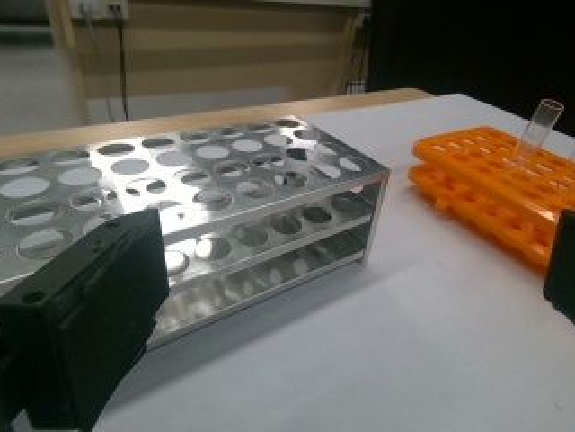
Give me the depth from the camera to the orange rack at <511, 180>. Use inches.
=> 11.7 in
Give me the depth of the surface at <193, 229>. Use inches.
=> 6.8 in
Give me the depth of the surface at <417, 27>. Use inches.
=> 55.1 in
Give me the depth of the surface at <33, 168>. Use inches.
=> 8.0 in
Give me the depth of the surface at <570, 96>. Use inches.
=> 41.0 in
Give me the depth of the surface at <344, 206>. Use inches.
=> 9.5 in
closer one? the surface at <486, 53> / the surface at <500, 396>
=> the surface at <500, 396>
